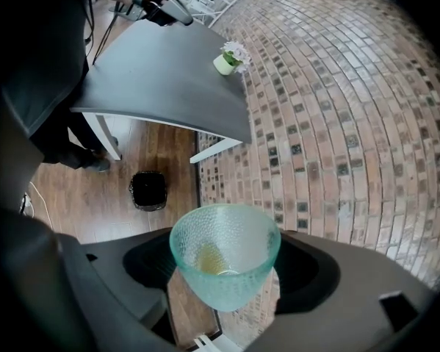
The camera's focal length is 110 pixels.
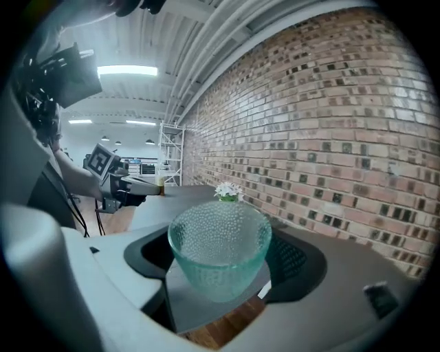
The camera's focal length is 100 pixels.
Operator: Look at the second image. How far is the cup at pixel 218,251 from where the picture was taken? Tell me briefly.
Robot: The cup at pixel 218,251 sits about 0.093 meters away.
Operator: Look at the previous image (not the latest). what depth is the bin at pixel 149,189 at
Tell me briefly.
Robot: 0.821 meters.
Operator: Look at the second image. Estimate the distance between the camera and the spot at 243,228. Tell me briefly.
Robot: Maybe 0.092 meters.
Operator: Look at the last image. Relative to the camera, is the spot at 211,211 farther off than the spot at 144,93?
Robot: No.
